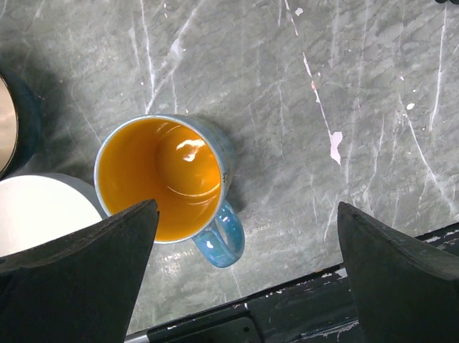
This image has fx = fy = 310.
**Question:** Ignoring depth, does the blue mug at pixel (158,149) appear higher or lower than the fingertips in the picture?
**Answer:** higher

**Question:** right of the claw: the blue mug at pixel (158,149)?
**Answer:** nope

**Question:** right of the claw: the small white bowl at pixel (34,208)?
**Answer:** nope

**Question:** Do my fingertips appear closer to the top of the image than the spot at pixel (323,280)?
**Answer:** yep

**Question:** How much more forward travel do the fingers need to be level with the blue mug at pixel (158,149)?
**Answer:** 12.4 centimeters

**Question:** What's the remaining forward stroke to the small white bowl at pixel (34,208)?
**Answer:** 5.7 centimeters

